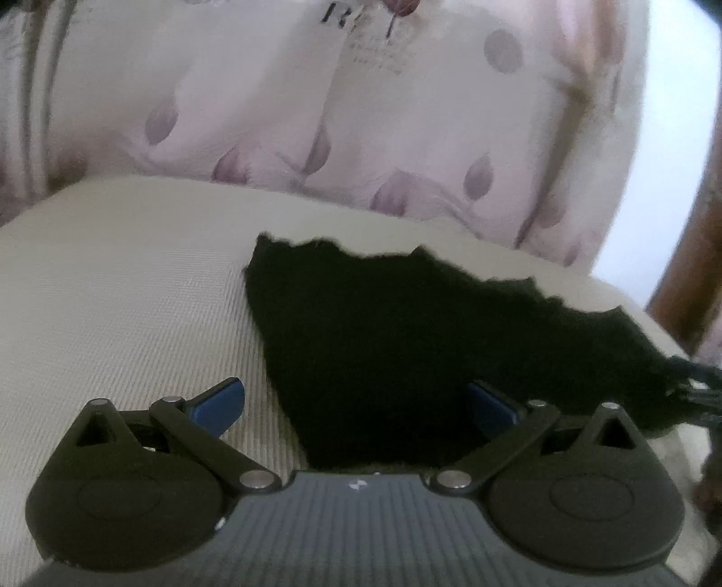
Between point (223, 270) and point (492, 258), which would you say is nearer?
point (223, 270)

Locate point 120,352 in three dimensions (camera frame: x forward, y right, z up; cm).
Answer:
(18.3, -15.9, -3.2)

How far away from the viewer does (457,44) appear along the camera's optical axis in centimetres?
38.6

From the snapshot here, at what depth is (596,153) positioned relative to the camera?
1.527ft

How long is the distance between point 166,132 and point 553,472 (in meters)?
0.582

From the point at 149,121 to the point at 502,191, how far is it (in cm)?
61.6

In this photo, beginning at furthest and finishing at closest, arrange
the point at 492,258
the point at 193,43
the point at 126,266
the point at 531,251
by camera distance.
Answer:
the point at 531,251, the point at 492,258, the point at 193,43, the point at 126,266

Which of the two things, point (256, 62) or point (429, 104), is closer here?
point (256, 62)

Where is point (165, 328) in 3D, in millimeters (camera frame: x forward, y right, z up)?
(214, -138, -17)

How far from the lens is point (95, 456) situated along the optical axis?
0.177ft

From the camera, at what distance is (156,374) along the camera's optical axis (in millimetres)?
181

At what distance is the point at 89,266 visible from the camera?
241mm

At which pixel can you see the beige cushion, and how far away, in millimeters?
[112, 288], 228 millimeters

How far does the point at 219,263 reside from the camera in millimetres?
298

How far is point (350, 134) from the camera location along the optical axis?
0.455 metres

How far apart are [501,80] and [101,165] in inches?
26.64

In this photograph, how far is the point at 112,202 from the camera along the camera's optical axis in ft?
1.153

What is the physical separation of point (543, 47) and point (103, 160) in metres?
0.772
